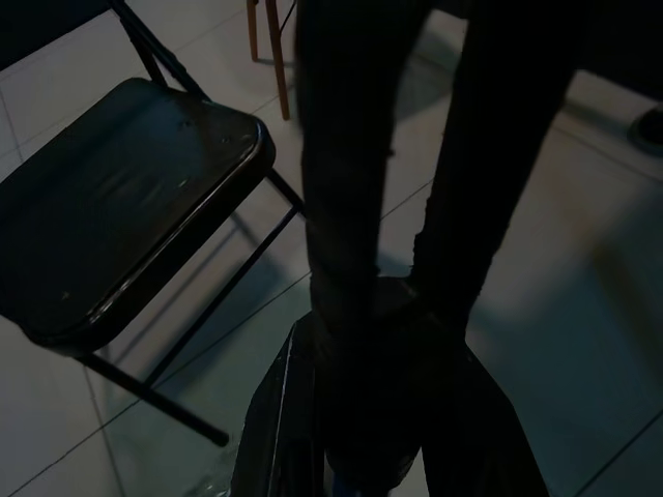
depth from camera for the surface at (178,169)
0.536 m
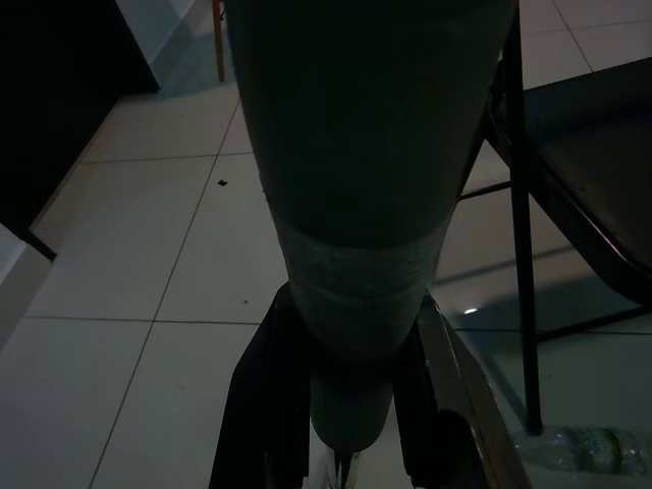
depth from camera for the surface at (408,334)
0.074 m
